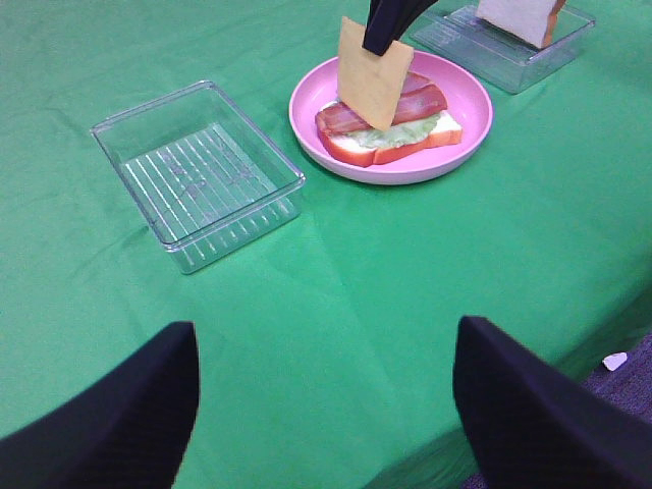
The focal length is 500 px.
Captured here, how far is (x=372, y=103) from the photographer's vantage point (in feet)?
1.563

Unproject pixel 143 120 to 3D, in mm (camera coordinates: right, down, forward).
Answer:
(-187, -105, 521)

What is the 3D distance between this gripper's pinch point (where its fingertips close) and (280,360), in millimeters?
272

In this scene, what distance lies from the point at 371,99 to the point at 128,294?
278mm

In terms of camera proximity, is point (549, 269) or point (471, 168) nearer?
point (549, 269)

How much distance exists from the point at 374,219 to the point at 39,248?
0.307 meters

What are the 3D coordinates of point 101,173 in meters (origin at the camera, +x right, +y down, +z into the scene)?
(-0.229, -0.050, 0.521)

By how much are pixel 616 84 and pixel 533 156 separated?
17.2cm

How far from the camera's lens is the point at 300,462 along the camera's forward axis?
334 millimetres

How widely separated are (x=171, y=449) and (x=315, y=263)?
33.6 cm

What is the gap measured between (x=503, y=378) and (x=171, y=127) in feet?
1.667

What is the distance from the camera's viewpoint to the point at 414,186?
0.492 metres

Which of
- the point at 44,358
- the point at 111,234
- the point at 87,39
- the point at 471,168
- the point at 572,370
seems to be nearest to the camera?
the point at 44,358

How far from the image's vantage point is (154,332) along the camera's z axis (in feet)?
1.312

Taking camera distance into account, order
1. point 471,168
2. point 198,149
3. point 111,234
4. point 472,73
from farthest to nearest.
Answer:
point 472,73
point 198,149
point 471,168
point 111,234

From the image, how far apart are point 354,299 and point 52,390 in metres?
0.235

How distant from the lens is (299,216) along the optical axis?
474mm

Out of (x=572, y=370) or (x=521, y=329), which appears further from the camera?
(x=572, y=370)

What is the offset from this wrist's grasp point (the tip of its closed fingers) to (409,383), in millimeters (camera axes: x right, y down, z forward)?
(62, 85, 245)

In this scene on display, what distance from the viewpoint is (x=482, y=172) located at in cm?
50.1

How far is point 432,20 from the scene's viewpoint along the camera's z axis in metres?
0.627

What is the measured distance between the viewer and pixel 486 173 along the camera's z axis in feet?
1.643

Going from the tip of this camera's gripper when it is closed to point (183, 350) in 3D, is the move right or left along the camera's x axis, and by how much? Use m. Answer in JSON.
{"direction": "left", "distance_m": 0.030}

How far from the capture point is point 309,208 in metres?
0.480

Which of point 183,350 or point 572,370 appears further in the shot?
point 572,370

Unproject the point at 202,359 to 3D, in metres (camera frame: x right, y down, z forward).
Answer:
(-0.093, 0.104, 0.383)

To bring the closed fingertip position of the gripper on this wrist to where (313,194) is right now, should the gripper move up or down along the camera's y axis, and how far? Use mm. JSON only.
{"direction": "up", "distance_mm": 60}
